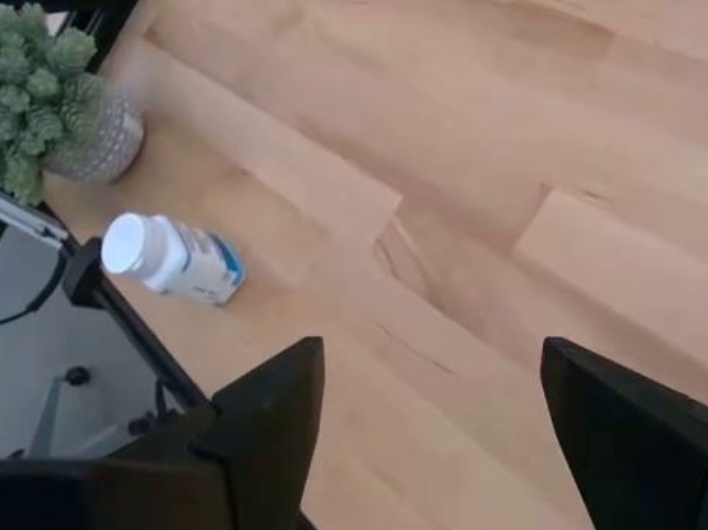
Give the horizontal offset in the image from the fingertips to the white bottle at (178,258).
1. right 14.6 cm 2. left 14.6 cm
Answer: 2.
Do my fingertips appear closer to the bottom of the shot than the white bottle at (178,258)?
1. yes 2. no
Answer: 1.
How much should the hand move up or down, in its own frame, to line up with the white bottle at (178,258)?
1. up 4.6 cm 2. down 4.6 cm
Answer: 2.
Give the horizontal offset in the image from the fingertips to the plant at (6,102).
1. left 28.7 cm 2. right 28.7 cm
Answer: 1.
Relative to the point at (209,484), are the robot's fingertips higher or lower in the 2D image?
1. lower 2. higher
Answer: 2.
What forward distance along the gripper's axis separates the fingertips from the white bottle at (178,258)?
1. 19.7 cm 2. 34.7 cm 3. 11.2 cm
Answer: 1.
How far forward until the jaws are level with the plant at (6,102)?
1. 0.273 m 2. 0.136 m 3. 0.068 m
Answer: 1.
